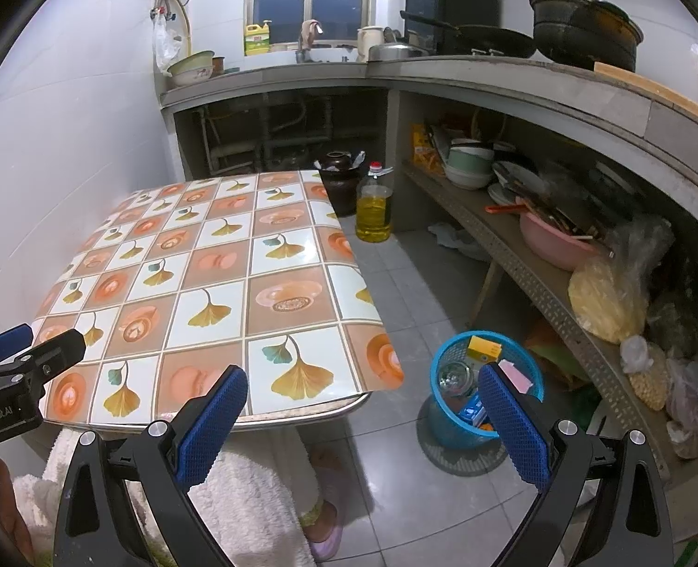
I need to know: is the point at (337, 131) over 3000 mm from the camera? No.
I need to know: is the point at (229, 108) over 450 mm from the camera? Yes.
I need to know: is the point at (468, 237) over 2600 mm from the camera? No.
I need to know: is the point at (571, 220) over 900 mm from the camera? No.
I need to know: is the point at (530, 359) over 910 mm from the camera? No.
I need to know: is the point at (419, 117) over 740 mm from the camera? Yes.
